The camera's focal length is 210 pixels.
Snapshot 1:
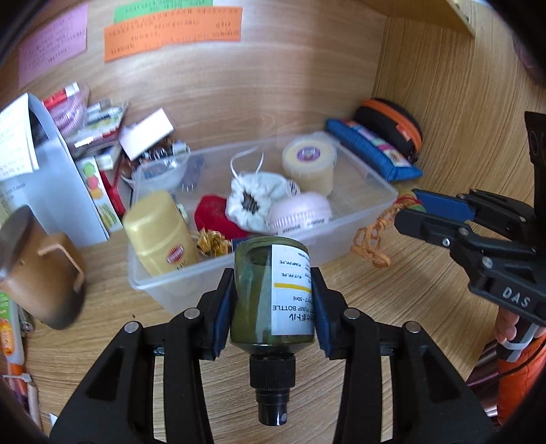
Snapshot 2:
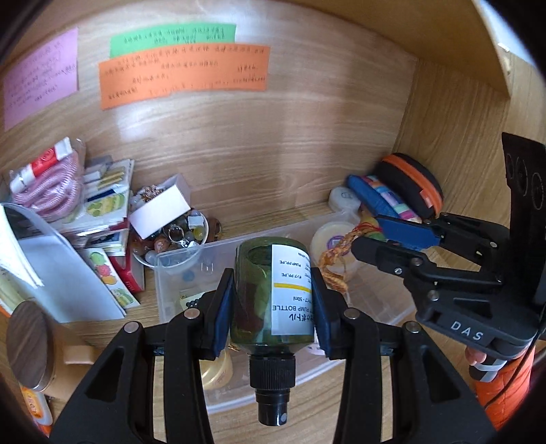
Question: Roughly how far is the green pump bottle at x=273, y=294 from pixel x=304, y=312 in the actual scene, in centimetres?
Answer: 1.7 centimetres

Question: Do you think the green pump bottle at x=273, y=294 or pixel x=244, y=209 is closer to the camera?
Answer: the green pump bottle at x=273, y=294

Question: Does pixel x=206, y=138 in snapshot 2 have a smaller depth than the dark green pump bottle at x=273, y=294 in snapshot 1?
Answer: no

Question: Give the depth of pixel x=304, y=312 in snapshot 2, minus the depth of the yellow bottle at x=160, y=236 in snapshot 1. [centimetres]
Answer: -3.8 centimetres

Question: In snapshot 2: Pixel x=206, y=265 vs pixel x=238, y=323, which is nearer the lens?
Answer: pixel x=238, y=323

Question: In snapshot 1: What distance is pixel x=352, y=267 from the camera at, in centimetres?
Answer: 22.2 centimetres

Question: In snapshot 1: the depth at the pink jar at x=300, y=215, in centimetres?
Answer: 16.9 centimetres

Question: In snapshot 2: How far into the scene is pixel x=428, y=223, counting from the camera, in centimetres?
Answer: 13.1 centimetres

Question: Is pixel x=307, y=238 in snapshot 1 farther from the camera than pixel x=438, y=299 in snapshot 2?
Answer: yes

